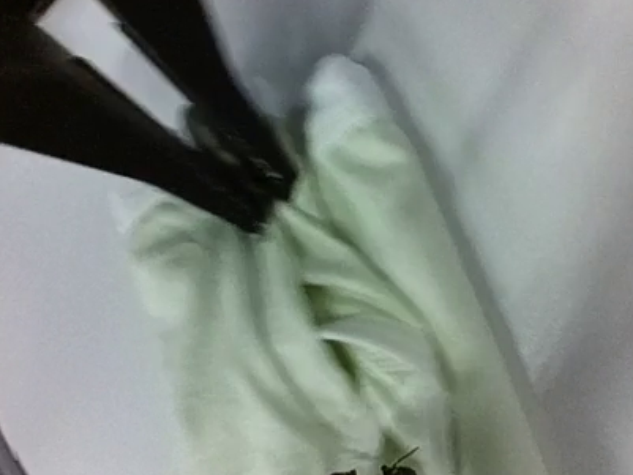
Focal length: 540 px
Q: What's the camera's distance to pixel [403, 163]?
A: About 0.117 metres.
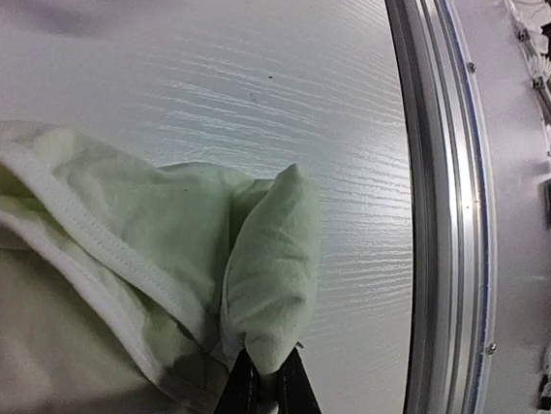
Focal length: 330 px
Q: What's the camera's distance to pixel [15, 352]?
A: About 0.072 metres.
